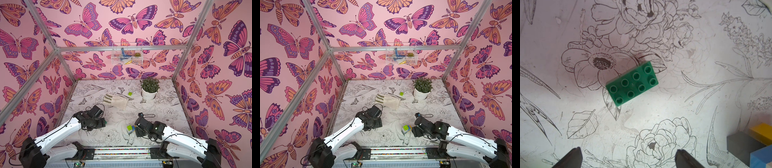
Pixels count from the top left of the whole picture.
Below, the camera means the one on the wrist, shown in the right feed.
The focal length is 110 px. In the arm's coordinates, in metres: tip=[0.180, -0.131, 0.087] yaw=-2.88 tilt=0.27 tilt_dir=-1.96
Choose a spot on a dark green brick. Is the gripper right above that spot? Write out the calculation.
Dark green brick: pixel (631, 83)
Going straight down, the gripper lands at: (621, 114)
Error right in the picture ≈ 0.013 m
Error up in the picture ≈ 0.048 m
Picture right, in the arm's axes = (cos(yaw), sin(yaw)) = (cos(-2.88), sin(-2.88)) = (-0.966, -0.259)
Picture up, in the arm's axes = (-sin(yaw), cos(yaw)) = (0.259, -0.966)
Move = error right × picture right + error up × picture up = 0.013 × (-0.966, -0.259) + 0.048 × (0.259, -0.966) = (0.000, -0.050) m
New position = tip + move = (0.180, -0.131) + (0.000, -0.050) = (0.180, -0.181) m
Distance to move = √(0.000² + (-0.050)²) = 0.050 m
Lined up (within 0.02 m)? 0.050 ≥ 0.02, so no
